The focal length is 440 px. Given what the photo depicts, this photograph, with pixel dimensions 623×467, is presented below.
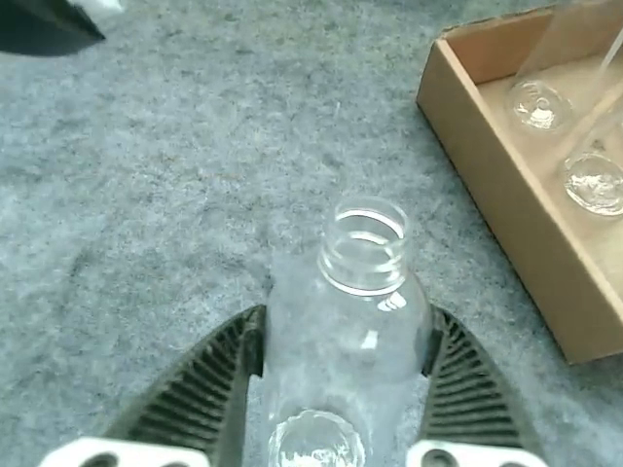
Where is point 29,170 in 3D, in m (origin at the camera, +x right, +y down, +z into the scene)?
(-0.139, -0.030, 0.208)

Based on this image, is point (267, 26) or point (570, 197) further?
point (267, 26)

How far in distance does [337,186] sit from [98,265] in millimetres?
113

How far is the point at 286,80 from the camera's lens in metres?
0.243

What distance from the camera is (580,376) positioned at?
186mm

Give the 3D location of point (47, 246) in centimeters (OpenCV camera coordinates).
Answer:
(-12.1, 0.6, 19.3)

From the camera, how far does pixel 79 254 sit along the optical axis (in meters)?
0.193

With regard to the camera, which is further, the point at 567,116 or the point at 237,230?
the point at 567,116

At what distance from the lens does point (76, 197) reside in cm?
20.4

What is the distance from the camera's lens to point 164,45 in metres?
0.247

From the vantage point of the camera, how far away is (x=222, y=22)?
258mm

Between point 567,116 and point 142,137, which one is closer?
point 142,137

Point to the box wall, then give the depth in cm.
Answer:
(487, 185), 20.2 cm

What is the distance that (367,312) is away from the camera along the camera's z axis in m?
0.102

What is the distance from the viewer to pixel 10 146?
0.213m

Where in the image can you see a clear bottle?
[354, 311]

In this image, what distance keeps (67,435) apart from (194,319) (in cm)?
6.0

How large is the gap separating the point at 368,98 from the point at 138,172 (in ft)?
0.412
